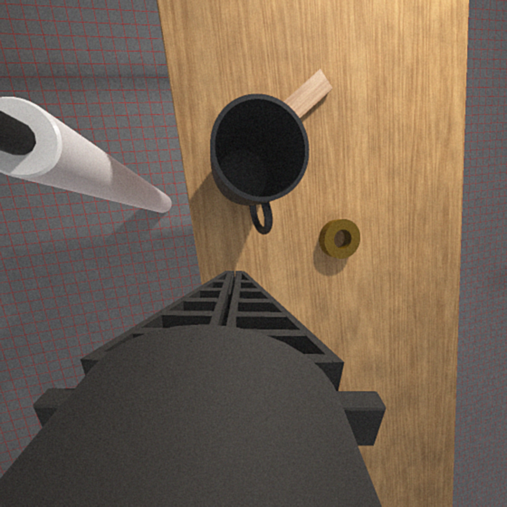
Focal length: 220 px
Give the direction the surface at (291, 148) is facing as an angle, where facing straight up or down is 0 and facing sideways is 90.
89°.

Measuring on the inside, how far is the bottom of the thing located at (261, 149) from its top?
4.7 inches.

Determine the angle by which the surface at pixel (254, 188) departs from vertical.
90°.

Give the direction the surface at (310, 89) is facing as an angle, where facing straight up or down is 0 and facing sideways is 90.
0°.

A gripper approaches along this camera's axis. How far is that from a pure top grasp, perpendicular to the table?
14°.

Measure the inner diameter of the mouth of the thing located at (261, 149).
3.5 inches.

